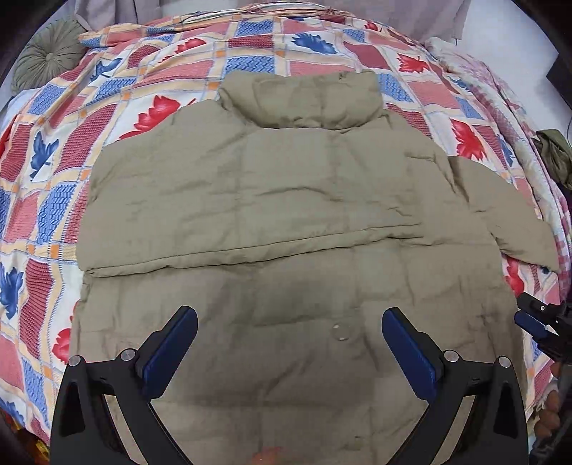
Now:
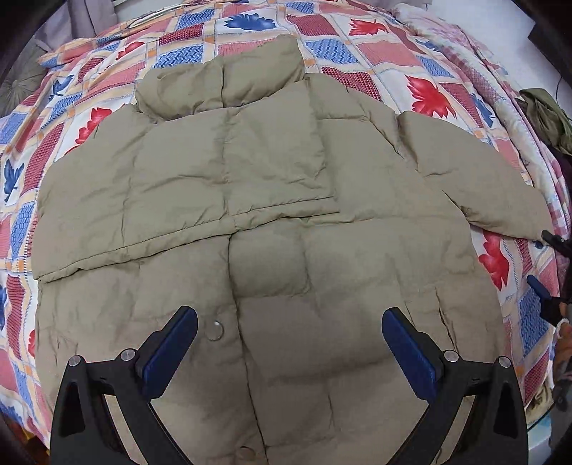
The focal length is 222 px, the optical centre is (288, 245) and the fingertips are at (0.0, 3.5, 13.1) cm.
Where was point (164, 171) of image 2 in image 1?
[279, 179]
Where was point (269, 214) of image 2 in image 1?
[381, 233]
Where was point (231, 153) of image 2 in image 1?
[339, 174]
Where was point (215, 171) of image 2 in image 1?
[330, 188]
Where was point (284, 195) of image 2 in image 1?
[389, 219]
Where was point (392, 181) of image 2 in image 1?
[452, 215]
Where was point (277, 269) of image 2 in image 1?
[389, 279]
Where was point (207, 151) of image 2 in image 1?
[323, 168]
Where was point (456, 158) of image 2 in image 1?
[495, 200]
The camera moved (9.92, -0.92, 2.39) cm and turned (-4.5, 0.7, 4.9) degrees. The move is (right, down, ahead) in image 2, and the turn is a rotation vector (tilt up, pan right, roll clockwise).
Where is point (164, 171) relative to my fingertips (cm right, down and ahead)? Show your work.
In image 1: (279, 179)
Lens distortion: too large to triangulate
Estimated depth ≈ 17.4 cm
Right of the camera ≈ -11.4 cm
Down from the camera ≈ -6.8 cm
From the fingertips = (right, down, depth) - fingertips = (-11.4, -6.8, 17.4) - (0.0, 3.5, 13.1) = (-11.4, -10.3, 4.3) cm
Between the fingers? no
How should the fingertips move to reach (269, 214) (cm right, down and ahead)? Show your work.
In image 1: (381, 233)
Lens distortion: small
Corrected for the turn = (381, 233) rotated by (4.5, -0.7, -4.9) degrees = (377, 208)
Shift in x = 377 - 269 = 108 px
Pixels from centre = 377 - 288 = 89 px
Depth = (focal length · move right - pixels from centre · move ahead) / shift = (222 · 9.92 - 89 · 2.39) / 108 = (2202.24 - 212.71) / 108 = 1989.53 / 108 = 18.4 cm
Right of the camera = (x - centre x) · depth / focal length = (269 - 288) · 18.4 / 222 = -1.6 cm
Down from the camera = (y - centre y) · depth / focal length = (214 - 245) · 18.4 / 222 = -2.6 cm
From the fingertips = (right, down, depth) - fingertips = (-1.6, -2.6, 18.4) - (0.0, 3.5, 13.1) = (-1.6, -6.1, 5.3) cm
Between the fingers? no
